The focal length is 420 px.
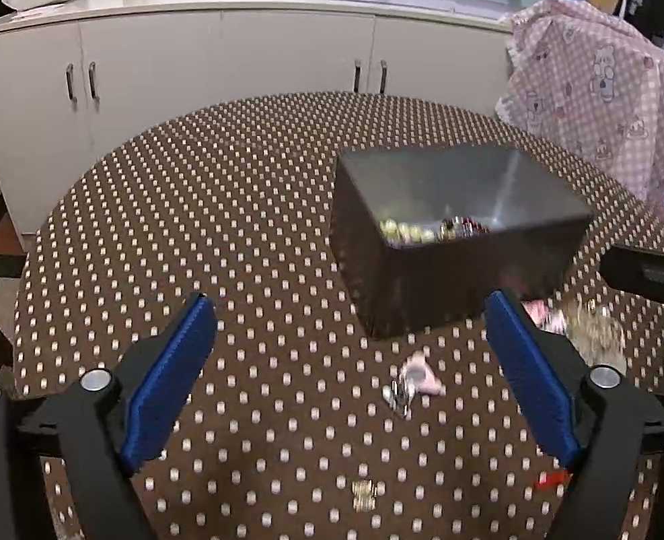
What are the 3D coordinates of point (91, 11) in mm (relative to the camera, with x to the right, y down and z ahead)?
(-594, -576, 729)

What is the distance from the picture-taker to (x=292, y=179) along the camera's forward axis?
1.111ft

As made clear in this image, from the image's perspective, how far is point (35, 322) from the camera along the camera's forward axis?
20.1 cm

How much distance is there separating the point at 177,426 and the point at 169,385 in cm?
10.8

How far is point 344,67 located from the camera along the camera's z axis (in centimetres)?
93.4

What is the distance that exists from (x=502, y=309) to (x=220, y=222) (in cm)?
22.7

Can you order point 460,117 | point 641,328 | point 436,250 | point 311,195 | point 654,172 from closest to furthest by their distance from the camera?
1. point 436,250
2. point 641,328
3. point 311,195
4. point 460,117
5. point 654,172

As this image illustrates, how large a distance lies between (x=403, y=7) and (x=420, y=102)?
595 millimetres

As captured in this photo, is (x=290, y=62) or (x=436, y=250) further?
(x=290, y=62)

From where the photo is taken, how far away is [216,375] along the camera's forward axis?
19.8 centimetres

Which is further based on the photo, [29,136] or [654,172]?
[29,136]

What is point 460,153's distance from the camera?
0.27 meters

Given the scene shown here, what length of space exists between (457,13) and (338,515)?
3.866 feet

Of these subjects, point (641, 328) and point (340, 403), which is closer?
point (340, 403)

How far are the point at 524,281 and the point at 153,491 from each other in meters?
0.22

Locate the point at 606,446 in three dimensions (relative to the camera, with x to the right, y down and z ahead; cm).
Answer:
(4.5, 3.3, 5.6)

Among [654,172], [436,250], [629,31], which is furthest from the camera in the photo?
[629,31]

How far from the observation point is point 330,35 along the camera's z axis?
0.87 m

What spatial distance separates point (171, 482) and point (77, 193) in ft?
0.82

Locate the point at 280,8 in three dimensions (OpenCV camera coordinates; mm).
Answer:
(-127, -590, 812)

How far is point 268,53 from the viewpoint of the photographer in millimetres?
882

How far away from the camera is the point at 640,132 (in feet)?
2.09

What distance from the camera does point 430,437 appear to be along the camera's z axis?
0.18m
